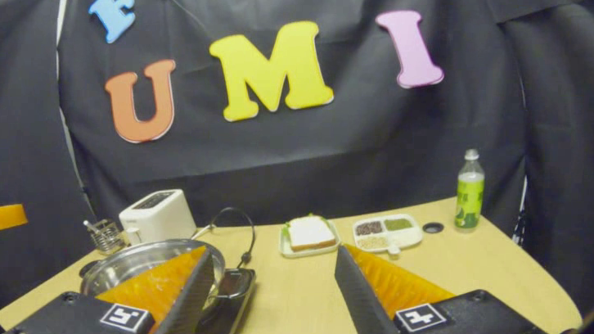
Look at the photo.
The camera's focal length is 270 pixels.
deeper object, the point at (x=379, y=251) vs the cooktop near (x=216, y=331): the point at (x=379, y=251)
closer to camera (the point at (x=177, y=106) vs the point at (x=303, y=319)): the point at (x=303, y=319)
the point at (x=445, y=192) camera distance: 85 cm
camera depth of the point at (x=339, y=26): 76 cm
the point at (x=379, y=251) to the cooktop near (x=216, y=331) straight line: 38 cm
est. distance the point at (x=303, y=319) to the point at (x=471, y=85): 93 cm
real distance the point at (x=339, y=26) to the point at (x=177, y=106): 64 cm
